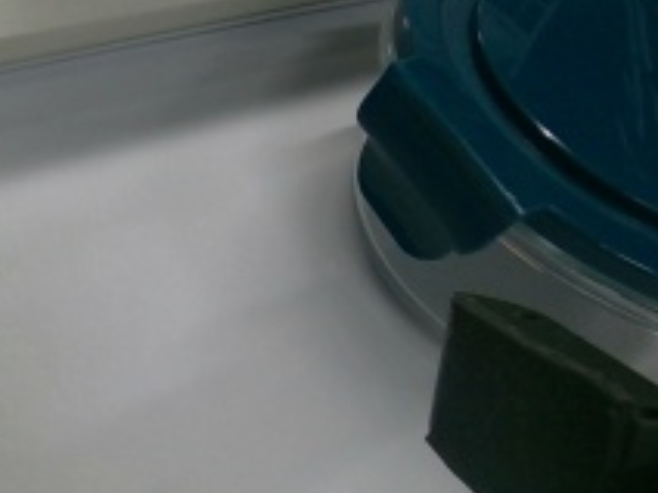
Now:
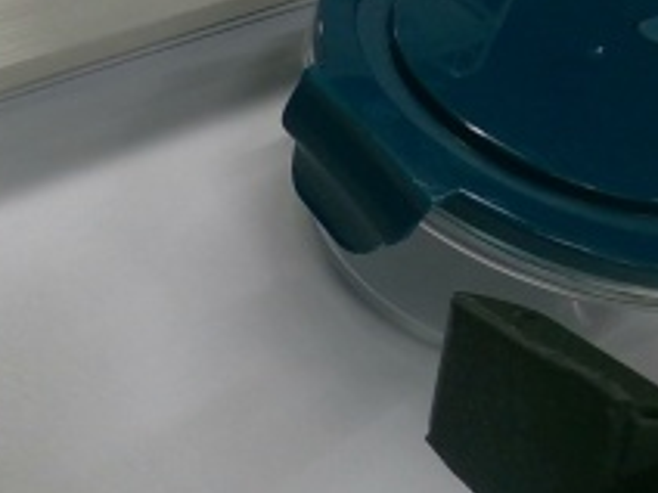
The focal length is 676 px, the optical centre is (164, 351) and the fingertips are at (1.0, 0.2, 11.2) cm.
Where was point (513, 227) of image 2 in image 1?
[588, 245]
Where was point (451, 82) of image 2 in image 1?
[533, 95]
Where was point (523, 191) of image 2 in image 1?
[602, 211]
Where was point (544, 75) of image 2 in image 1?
[625, 100]
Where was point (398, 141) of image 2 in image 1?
[486, 148]
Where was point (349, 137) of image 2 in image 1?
[434, 139]
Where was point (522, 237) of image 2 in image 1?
[594, 254]
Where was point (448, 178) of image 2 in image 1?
[535, 192]
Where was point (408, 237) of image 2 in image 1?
[485, 247]
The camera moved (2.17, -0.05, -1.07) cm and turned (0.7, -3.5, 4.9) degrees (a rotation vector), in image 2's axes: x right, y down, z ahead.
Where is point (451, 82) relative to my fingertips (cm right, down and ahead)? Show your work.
Match in image 1: (533, 95)
Lens distortion: small
With the camera's turn undone = (533, 95) rotated by (-0.7, 3.5, -4.9) degrees = (562, 62)
Disparity in x = 562 − 451 = 111 px
Pixels from centre = 562 − 164 = 398 px
Depth = (focal length × move right − pixels from centre × move ahead) / disparity = (676 × 2.17 − 398 × (-1.07)) / 111 = (1466.92 − (-425.86)) / 111 = 1892.78 / 111 = 17.1 cm
Right of the camera = (x − centre x) × depth / focal length = (451 − 164) × 17.1 / 676 = 7.3 cm
Down from the camera = (y − centre y) × depth / focal length = (82 − 351) × 17.1 / 676 = -6.8 cm
From the fingertips = (right, down, depth) − fingertips = (7.3, -6.8, 17.1) − (1.0, 0.2, 11.2) = (6.3, -7.0, 5.9) cm
Between the fingers? no
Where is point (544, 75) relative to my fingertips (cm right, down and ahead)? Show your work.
Match in image 1: (625, 100)
Lens distortion: small
With the camera's turn undone = (625, 100) rotated by (-0.7, 3.5, -4.9) degrees = (661, 57)
Disparity in x = 661 − 544 = 117 px
Pixels from centre = 661 − 164 = 497 px
Depth = (focal length × move right − pixels from centre × move ahead) / disparity = (676 × 2.17 − 497 × (-1.07)) / 117 = (1466.92 − (-531.79)) / 117 = 1998.71 / 117 = 17.1 cm
Right of the camera = (x − centre x) × depth / focal length = (544 − 164) × 17.1 / 676 = 9.6 cm
Down from the camera = (y − centre y) × depth / focal length = (75 − 351) × 17.1 / 676 = -7.0 cm
From the fingertips = (right, down, depth) − fingertips = (9.6, -7.0, 17.1) − (1.0, 0.2, 11.2) = (8.6, -7.2, 5.9) cm
Between the fingers? no
